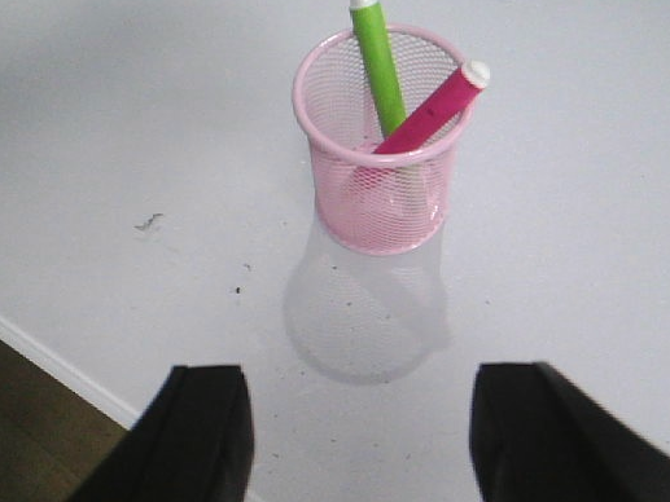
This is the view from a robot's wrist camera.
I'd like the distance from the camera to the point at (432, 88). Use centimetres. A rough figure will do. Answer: 34 cm
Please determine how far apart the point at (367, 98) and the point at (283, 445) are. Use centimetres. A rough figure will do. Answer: 20 cm
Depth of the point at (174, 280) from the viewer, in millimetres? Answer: 377 mm
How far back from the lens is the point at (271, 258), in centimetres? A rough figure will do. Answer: 38 cm
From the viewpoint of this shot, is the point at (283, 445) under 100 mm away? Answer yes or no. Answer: no
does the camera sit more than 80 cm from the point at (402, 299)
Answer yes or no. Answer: no
